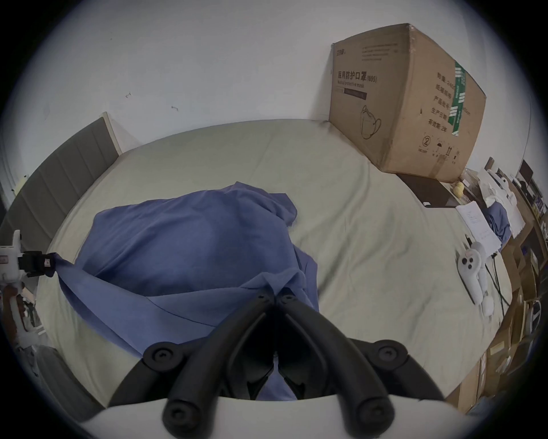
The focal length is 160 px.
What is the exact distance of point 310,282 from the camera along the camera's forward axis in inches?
8.11

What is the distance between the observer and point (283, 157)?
1.519 ft

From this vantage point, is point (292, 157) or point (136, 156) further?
point (136, 156)

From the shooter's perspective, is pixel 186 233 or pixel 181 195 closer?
pixel 186 233

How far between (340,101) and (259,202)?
76.4 cm

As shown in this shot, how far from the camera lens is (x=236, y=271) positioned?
0.22 metres

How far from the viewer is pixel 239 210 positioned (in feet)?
0.89

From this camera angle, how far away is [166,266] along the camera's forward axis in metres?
0.23

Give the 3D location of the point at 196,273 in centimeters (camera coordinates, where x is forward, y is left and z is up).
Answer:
(22.2, 11.8, -8.2)

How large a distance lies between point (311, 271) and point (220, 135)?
2.339 ft

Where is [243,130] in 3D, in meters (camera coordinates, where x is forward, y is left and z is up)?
(0.678, 0.140, 0.415)

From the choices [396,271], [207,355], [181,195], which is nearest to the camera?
[207,355]

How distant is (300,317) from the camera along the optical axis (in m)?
0.07

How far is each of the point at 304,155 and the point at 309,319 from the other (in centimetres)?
48.2

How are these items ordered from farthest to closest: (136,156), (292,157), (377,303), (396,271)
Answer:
(136,156)
(292,157)
(396,271)
(377,303)

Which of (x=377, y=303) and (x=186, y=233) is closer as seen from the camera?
(x=377, y=303)

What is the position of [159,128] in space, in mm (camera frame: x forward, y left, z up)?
(782, 750, 596)

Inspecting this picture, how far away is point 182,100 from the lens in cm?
68.7

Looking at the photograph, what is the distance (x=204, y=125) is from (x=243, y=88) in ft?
1.06

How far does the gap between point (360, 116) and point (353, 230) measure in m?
0.52

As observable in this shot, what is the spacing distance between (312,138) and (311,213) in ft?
1.39

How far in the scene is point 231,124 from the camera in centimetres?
79.0

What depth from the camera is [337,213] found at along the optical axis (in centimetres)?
30.4
